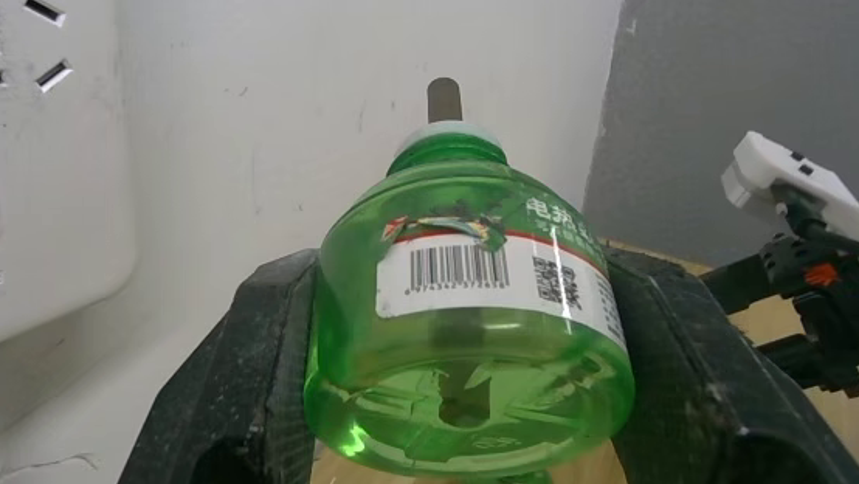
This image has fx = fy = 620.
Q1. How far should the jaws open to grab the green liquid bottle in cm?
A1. 4.5

